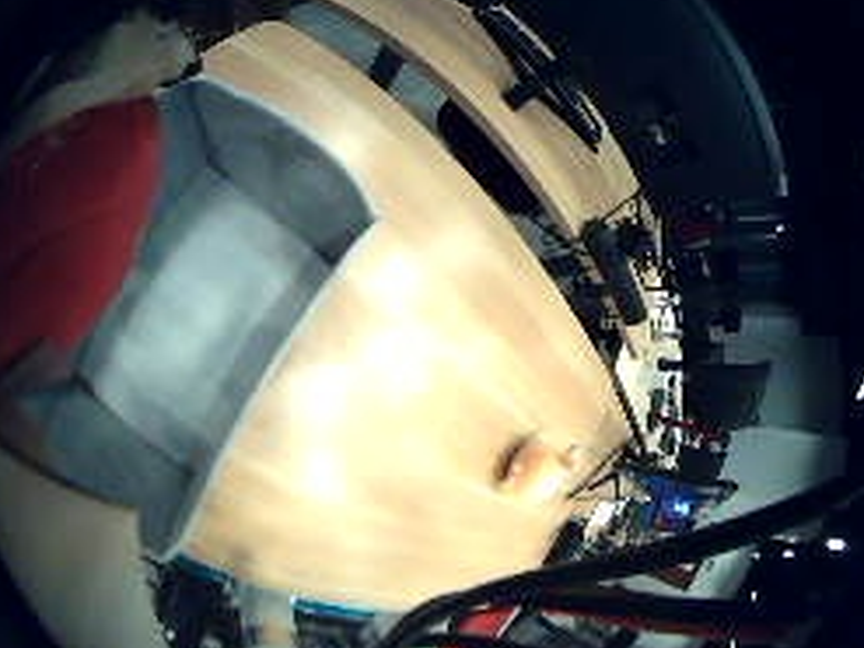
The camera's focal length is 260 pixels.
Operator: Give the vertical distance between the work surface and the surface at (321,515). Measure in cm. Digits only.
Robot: 0.0
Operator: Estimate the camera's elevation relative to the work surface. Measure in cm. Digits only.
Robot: 33.7
